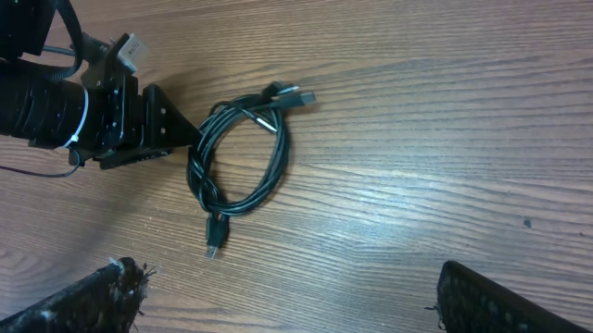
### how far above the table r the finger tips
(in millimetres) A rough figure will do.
210 millimeters.

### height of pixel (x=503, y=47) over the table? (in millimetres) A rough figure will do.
0 millimeters.

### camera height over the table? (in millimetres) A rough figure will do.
305 millimeters.

